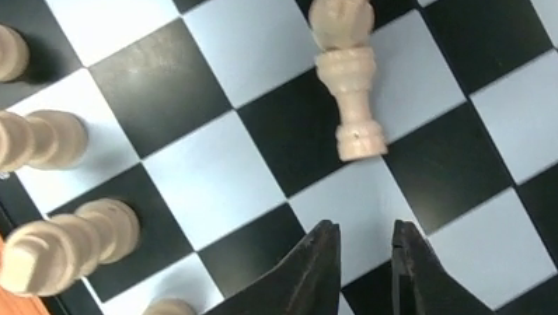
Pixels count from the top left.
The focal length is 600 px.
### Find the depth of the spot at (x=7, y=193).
19 centimetres

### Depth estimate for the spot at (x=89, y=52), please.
19 centimetres

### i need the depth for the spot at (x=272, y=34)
18 centimetres

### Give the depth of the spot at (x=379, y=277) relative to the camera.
19 centimetres

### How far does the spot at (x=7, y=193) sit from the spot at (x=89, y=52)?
5 centimetres

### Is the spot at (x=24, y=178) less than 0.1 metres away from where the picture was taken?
no

